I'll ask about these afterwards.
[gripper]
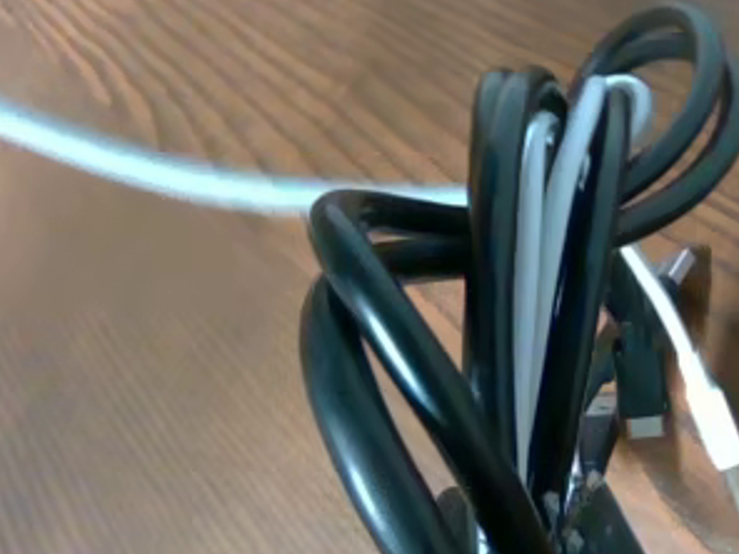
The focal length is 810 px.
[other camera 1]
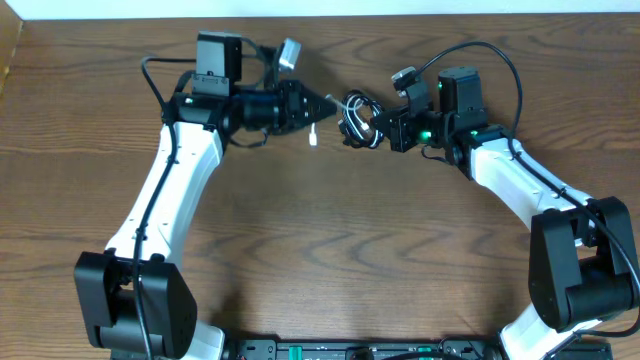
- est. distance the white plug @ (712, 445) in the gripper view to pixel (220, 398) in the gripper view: 18.3 centimetres.
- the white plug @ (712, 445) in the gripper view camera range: 19.5 centimetres.
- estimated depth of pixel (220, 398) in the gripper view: 31.3 centimetres.
